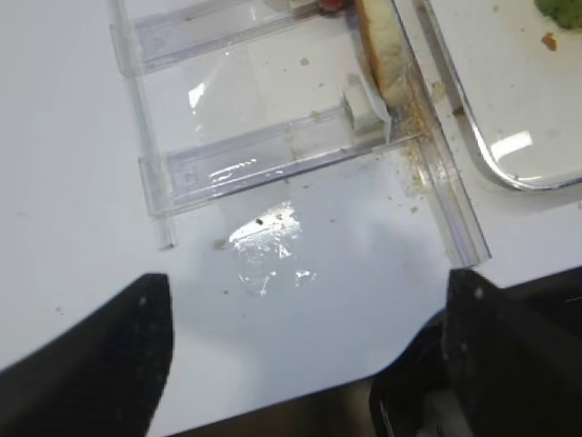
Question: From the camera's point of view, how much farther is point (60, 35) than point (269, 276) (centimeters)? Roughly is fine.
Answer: About 5cm

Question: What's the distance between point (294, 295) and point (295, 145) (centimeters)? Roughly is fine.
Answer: About 9cm

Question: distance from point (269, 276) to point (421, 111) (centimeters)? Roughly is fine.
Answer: About 14cm

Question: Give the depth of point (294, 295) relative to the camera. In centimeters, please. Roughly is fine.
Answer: About 31cm

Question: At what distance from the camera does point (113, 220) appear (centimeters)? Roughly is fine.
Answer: About 33cm

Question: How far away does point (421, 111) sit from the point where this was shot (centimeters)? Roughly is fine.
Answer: About 31cm

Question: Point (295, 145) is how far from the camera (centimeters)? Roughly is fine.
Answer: About 32cm

